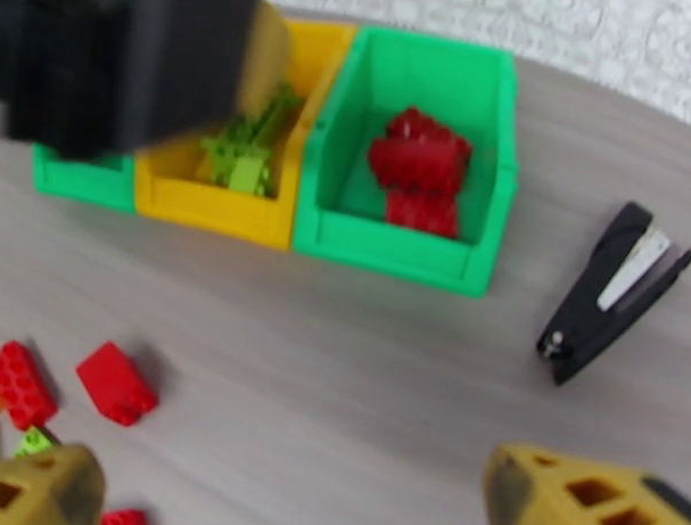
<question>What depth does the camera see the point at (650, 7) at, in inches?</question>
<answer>13.1 inches.</answer>
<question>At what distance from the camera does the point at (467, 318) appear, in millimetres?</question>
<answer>295 millimetres.</answer>
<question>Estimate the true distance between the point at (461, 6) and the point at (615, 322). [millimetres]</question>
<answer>366 millimetres.</answer>
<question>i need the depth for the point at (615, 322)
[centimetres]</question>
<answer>25.1 centimetres.</answer>
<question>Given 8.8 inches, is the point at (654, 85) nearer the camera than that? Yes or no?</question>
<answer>No.</answer>
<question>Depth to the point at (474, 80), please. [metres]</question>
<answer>0.336 metres.</answer>
